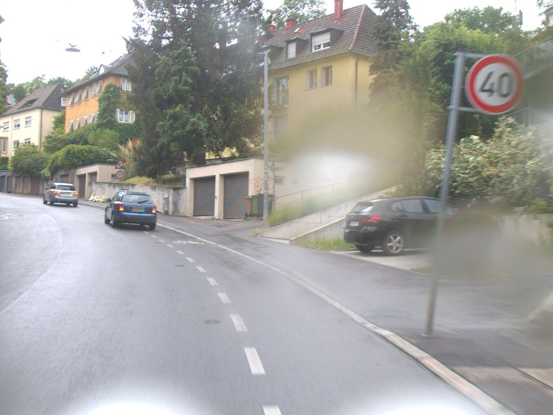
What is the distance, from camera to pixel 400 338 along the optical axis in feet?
23.8

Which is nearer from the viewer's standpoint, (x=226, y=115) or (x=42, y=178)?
(x=226, y=115)

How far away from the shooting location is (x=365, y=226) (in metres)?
17.2

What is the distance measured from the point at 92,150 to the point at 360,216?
176ft

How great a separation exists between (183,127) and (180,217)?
23.6 ft

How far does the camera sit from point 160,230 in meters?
26.8

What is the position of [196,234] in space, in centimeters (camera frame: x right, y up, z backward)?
(-298, -97, -2514)

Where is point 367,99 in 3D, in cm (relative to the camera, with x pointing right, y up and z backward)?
(638, 716, -4702)

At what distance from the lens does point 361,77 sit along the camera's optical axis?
46671mm

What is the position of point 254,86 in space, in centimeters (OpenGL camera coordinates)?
(-150, 807, -4689)

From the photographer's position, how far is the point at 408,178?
21579 millimetres

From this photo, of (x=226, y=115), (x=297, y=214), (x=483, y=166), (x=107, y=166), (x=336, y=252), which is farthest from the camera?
(x=107, y=166)

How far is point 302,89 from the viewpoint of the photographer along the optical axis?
49.6m

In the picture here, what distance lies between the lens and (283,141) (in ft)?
140

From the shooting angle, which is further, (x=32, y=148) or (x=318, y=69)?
(x=32, y=148)

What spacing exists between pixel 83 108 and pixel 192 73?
138 ft

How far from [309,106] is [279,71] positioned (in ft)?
14.3

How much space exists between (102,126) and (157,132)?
31008 millimetres

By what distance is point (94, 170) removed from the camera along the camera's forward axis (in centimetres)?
6148

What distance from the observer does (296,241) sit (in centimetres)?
2219

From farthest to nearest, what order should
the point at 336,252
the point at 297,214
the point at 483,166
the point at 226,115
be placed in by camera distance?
the point at 226,115
the point at 297,214
the point at 483,166
the point at 336,252

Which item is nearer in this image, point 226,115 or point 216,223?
point 216,223

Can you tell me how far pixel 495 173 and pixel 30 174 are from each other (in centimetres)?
6663
